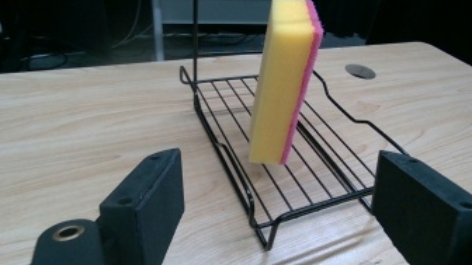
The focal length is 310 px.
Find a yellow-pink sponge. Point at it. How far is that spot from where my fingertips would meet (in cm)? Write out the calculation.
Where the fingertips would meet: at (274, 173), depth ≈ 11.4 cm
Yellow-pink sponge: at (285, 80), depth ≈ 19.8 cm
Ahead = object depth − fingertip depth = 19.8 − 11.4 = 8.4 cm
Right of the fingertips ≈ 1.4 cm
Down from the fingertips ≈ -5.5 cm
Total distance = √(ahead² + right² + down²) = √(8.4² + 1.4² + (-5.5)²) = 10.1 cm
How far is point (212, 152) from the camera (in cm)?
30.1
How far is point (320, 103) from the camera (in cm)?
39.4
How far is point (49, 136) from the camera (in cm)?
28.8
